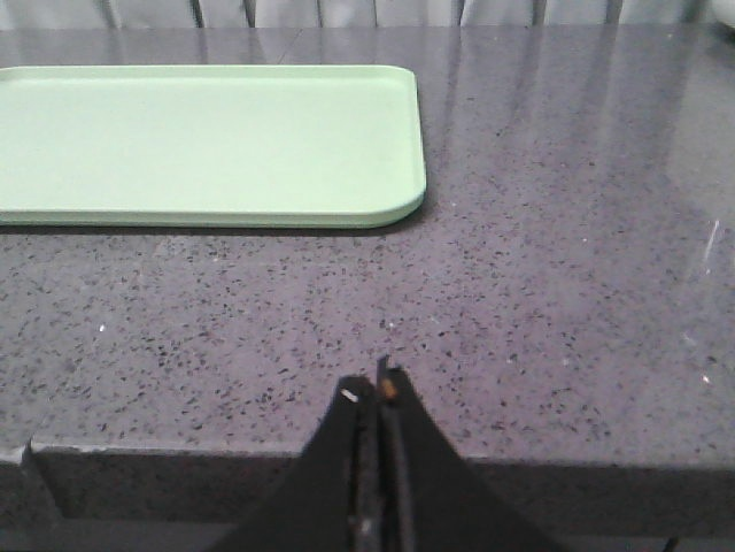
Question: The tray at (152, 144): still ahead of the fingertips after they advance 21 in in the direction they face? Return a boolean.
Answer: False

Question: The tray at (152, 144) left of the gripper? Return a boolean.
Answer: True

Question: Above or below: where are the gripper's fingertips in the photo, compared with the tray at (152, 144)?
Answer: Below

